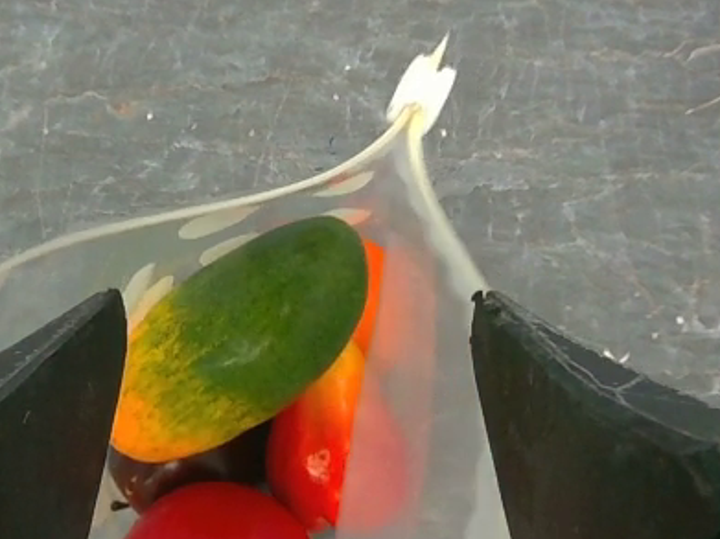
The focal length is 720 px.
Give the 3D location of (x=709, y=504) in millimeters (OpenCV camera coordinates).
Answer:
(30, 20, 66)

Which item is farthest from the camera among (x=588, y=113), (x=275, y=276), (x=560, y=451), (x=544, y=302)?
(x=588, y=113)

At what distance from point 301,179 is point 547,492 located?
0.337 meters

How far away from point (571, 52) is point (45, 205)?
0.343m

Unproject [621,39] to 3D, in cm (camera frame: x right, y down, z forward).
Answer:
(16.2, -14.4, 45.0)

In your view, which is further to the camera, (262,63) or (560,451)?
(262,63)

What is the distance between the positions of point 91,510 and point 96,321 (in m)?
0.033

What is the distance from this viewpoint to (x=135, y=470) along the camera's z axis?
0.896 ft

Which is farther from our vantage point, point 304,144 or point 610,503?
point 304,144

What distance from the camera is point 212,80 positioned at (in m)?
0.464

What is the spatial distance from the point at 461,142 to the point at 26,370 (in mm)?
361

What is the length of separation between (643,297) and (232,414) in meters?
0.237

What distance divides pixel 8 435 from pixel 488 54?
41.6cm

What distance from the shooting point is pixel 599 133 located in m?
0.425

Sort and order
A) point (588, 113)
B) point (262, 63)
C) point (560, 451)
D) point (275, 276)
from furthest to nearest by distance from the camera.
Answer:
point (262, 63) > point (588, 113) > point (275, 276) > point (560, 451)

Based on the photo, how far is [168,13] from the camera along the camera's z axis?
49.2 cm

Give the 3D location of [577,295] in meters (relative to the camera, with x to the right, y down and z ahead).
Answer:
(0.113, 0.013, 0.388)

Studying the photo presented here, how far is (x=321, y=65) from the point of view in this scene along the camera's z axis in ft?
1.514

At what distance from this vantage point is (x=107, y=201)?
43.4cm

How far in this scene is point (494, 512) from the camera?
0.342 m

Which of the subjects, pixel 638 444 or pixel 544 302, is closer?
pixel 638 444

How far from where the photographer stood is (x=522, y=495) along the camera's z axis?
0.397 ft

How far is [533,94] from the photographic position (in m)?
0.439
